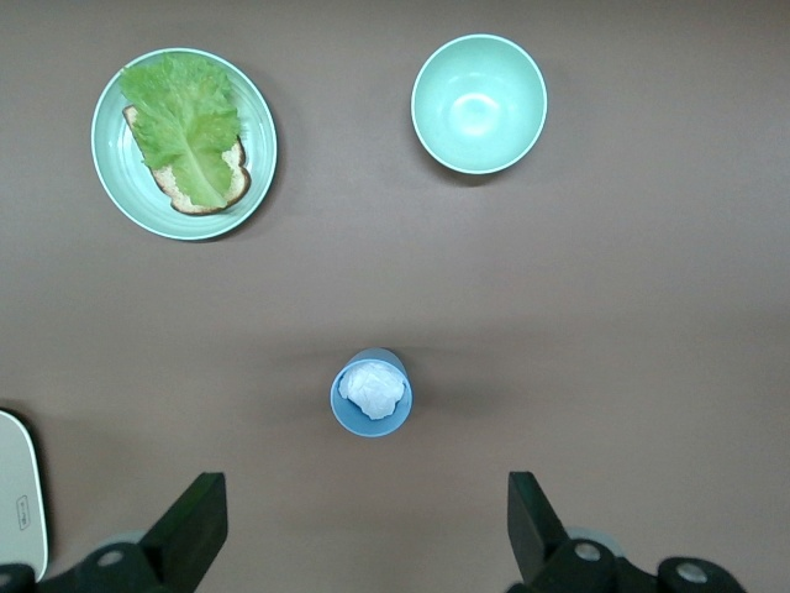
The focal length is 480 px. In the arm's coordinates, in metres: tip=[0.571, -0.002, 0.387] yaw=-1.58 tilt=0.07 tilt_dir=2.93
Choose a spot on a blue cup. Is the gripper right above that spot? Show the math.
Blue cup: pixel (354, 420)
Spot straight below the gripper: (394, 303)
Gap right in the image ≈ -0.041 m
Gap up in the image ≈ -0.109 m
Image right, in the arm's axes = (cos(yaw), sin(yaw)) = (cos(-1.58), sin(-1.58)) = (-0.009, -1.000)
Image up, in the arm's axes = (-sin(yaw), cos(yaw)) = (1.000, -0.009)
Move = gap right * image right + gap up * image up = -0.041 * (-0.009, -1.000) + (-0.109) * (1.000, -0.009) = (-0.109, 0.042) m
New position = tip + move = (0.571, -0.002) + (-0.109, 0.042) = (0.462, 0.040) m
Length of the move = sqrt((-0.109)^2 + 0.042^2) = 0.117 m
Lined up (within 0.02 m)? 0.117 >= 0.02, so no
